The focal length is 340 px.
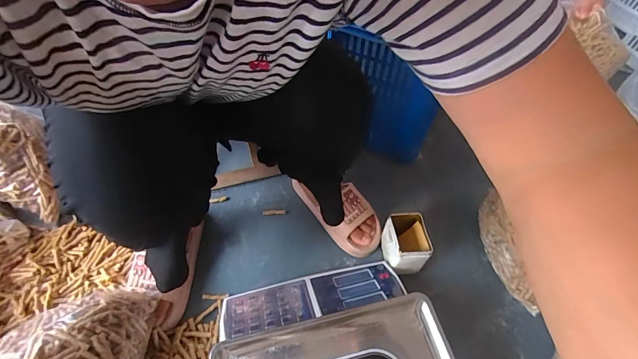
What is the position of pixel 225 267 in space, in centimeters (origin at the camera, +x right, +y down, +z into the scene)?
(-18.3, 17.2, 66.7)

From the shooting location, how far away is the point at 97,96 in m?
0.26

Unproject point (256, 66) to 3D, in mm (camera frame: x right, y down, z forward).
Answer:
(-52, -95, 284)

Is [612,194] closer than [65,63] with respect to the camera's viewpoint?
Yes

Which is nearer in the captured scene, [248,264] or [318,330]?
[318,330]

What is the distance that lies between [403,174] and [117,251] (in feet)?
2.11

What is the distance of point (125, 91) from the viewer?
261 millimetres

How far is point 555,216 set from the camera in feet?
0.67

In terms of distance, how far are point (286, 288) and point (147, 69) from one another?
0.46 metres

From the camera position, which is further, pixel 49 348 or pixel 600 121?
pixel 49 348

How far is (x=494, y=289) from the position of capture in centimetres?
65.6

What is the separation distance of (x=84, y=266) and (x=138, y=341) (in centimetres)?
23.7

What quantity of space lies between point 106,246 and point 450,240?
708mm

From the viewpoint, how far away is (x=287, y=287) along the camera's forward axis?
61.2 centimetres

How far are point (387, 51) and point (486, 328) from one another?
54.4 centimetres

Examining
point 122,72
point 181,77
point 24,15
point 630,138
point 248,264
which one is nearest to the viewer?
point 24,15

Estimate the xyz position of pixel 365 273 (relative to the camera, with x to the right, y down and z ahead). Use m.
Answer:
(0.086, 0.175, 0.629)

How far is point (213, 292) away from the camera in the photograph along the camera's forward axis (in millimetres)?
634

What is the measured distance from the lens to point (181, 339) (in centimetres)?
57.5

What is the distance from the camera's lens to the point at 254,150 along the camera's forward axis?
765 millimetres

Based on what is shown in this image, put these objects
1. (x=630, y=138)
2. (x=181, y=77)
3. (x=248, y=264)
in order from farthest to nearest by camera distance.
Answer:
(x=248, y=264), (x=181, y=77), (x=630, y=138)

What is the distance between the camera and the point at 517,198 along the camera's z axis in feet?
0.73

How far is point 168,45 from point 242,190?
572 millimetres
